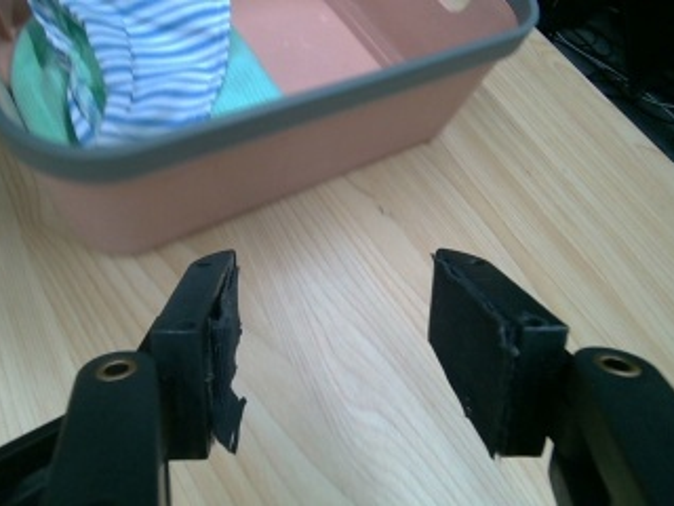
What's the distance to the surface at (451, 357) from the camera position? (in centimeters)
Looks like 9.3 centimeters.
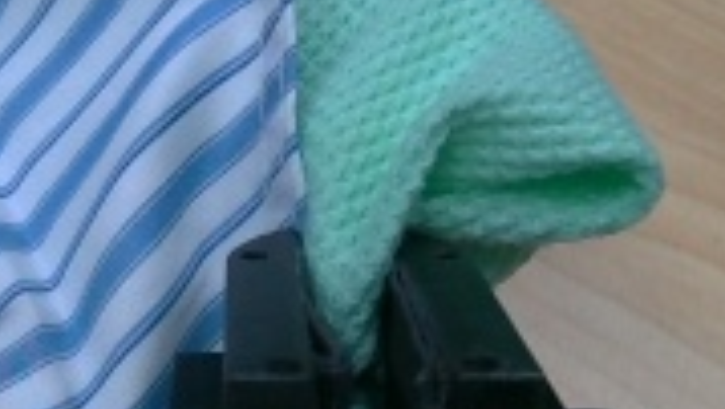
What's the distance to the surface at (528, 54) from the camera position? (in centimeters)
Looks like 10.2 centimeters.
